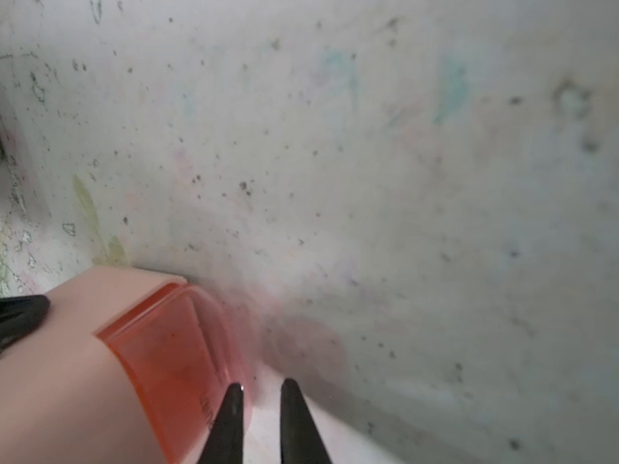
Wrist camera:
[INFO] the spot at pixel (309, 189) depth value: 80 mm.
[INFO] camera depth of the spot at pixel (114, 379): 81 mm.
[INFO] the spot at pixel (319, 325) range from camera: 92 mm.
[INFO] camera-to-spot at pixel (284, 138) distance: 79 mm.
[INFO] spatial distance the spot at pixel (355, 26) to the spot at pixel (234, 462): 84 mm.
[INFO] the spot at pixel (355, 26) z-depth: 63 mm.
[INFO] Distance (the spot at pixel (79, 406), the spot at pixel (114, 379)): 9 mm.
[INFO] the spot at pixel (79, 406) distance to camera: 74 mm.
